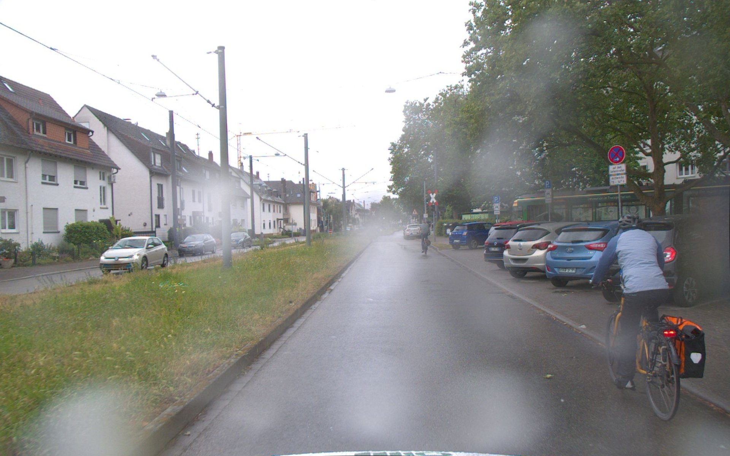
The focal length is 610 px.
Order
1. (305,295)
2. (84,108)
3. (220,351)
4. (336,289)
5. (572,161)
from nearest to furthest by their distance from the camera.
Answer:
(220,351) → (305,295) → (336,289) → (572,161) → (84,108)

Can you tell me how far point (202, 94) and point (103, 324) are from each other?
12.9 metres

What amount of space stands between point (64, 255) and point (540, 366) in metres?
34.1

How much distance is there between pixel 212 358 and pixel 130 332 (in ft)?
4.21

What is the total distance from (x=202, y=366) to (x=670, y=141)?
34770 millimetres

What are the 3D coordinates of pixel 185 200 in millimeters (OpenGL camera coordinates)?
(-19509, 2437, -64488)

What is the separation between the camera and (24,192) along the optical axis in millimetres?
35977

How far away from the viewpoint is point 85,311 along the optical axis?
30.9 feet

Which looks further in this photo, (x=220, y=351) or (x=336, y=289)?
(x=336, y=289)

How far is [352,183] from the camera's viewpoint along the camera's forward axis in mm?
62787

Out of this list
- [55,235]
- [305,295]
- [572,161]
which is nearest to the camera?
[305,295]

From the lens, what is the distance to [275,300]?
37.1 ft

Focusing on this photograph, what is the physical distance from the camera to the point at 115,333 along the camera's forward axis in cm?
767

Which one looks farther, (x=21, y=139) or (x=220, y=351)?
(x=21, y=139)

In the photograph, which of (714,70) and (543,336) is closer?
(543,336)

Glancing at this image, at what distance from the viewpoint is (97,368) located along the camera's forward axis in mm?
5661

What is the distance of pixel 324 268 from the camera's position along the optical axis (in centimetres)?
1875

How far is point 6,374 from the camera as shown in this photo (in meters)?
5.71

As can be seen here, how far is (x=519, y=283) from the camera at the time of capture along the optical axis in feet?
53.4

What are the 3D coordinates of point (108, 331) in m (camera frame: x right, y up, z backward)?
(-3.47, -1.35, -8.12)

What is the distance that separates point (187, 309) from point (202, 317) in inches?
42.0

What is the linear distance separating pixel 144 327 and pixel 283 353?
1740mm

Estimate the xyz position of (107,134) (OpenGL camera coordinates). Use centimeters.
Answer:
(-2364, 769, -5514)
